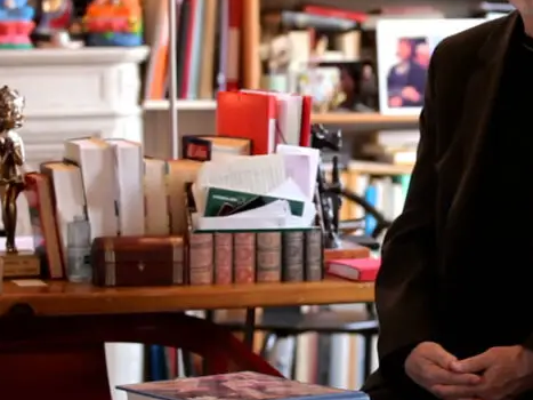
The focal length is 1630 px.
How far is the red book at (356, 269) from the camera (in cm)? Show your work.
Opposite edges: (325, 270), (379, 267)
True size ≈ 9.7 cm
Size in the image = √((379 − 325)² + (270 − 267)²) = 54 px
Depth = focal length × true size / size in the image = 1630 × 9.7 / 54 = 292.8 cm
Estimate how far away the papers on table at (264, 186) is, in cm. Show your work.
Opposite edges: (193, 189), (317, 186)
True size ≈ 22.2 cm
Size in the image = √((317 − 193)² + (189 − 186)²) = 124 px
Depth = focal length × true size / size in the image = 1630 × 22.2 / 124 = 291.8 cm
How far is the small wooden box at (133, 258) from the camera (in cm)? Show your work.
Opposite edges: (91, 262), (187, 260)
True size ≈ 16.7 cm
Size in the image = √((187 − 91)² + (262 − 260)²) = 96 px
Depth = focal length × true size / size in the image = 1630 × 16.7 / 96 = 283.6 cm
